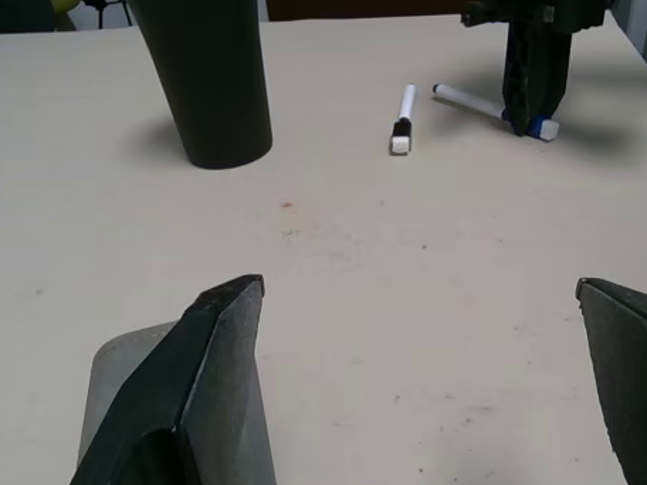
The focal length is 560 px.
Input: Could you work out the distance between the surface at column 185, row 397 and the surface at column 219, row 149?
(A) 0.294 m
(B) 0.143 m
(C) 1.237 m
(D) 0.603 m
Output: (A)
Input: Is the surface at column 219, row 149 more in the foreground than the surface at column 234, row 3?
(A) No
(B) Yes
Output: (A)
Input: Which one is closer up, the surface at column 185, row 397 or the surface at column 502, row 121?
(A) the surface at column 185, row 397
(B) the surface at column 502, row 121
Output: (A)
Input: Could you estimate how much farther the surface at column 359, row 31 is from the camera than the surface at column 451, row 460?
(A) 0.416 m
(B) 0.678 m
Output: (A)
